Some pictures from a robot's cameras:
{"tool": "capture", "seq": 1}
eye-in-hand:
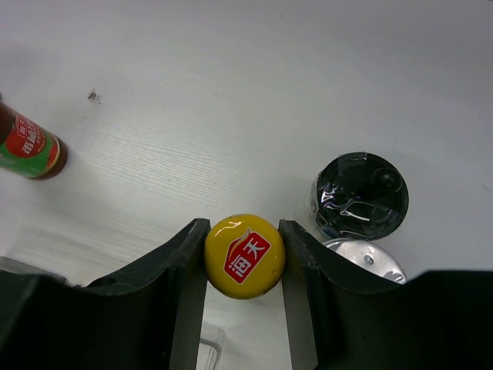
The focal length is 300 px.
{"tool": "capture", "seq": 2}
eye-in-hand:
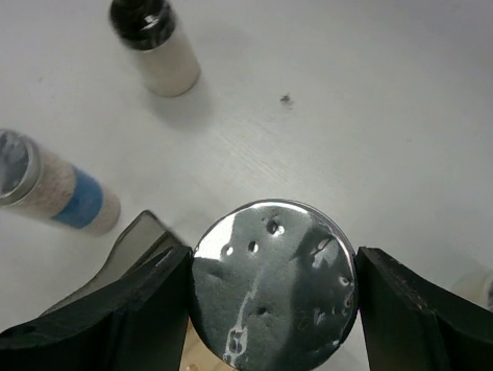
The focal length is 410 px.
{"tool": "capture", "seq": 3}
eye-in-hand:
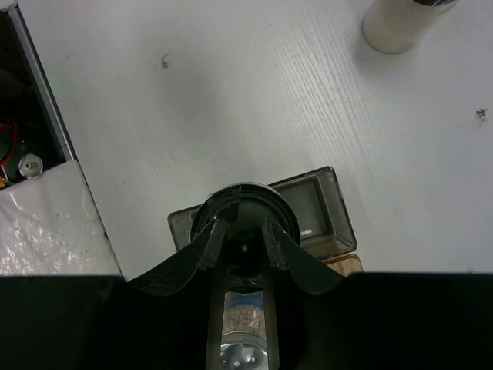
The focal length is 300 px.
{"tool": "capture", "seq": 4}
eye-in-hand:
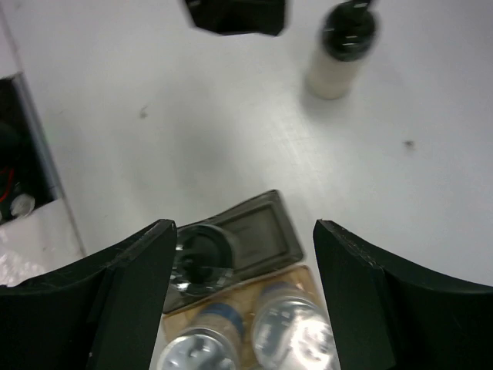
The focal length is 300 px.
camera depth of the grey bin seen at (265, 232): 37.5 cm.
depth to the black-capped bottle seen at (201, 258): 25.6 cm.
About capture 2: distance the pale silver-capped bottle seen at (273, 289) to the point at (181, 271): 2.9 cm.
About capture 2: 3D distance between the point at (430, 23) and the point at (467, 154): 16.2 cm.
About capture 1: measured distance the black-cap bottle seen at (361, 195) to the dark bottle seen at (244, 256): 11.3 cm.
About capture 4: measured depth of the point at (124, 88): 41.8 cm.
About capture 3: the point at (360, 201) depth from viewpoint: 33.2 cm.
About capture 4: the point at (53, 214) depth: 39.2 cm.
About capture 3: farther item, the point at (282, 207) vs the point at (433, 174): The point at (433, 174).
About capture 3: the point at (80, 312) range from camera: 3.1 cm.
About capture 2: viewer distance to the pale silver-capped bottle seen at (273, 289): 12.8 cm.
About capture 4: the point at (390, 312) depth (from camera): 7.1 cm.
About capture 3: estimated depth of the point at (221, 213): 16.3 cm.
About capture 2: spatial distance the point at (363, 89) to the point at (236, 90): 14.2 cm.
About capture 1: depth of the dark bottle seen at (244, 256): 11.4 cm.
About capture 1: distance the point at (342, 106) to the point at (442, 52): 14.2 cm.
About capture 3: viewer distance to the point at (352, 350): 2.8 cm.
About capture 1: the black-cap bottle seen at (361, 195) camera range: 19.5 cm.
